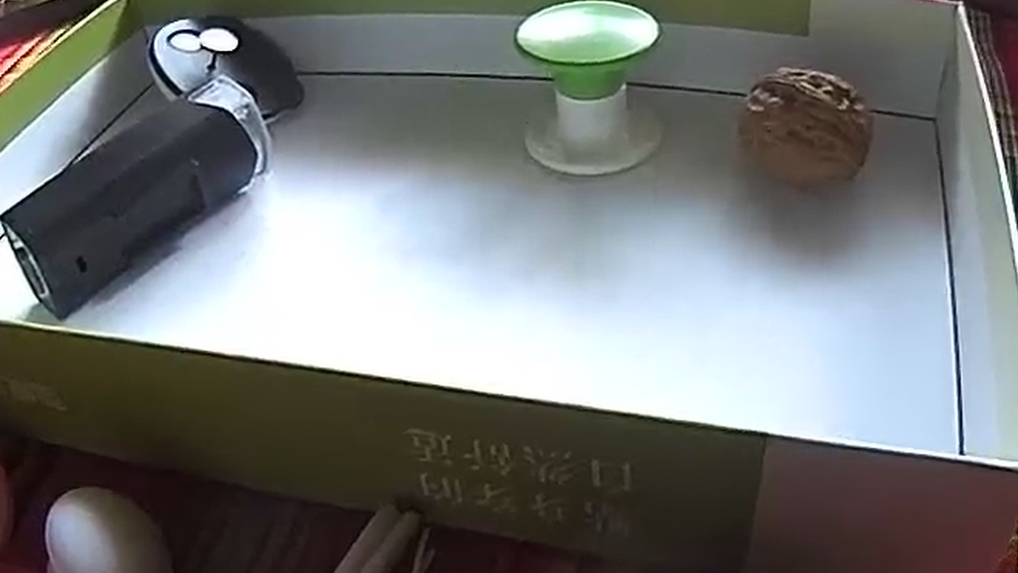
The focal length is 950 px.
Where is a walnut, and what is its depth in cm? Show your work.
Location: (808, 127)
Edge pixels: (743, 117), (871, 142)
Size in the image = sqrt((871 - 743)^2 + (142 - 117)^2) = 130 px
Actual size ≈ 2.9 cm
Distance from the camera = focal length * actual size / size in the image = 950 * 2.9 / 130 = 21.2 cm
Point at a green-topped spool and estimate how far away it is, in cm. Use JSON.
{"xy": [587, 81], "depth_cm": 20.5}
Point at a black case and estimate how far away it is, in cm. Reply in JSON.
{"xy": [136, 196], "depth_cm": 19.2}
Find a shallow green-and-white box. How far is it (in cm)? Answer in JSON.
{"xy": [445, 444], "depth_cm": 13.5}
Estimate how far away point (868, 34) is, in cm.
21.7
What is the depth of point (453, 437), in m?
0.133
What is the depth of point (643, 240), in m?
0.202
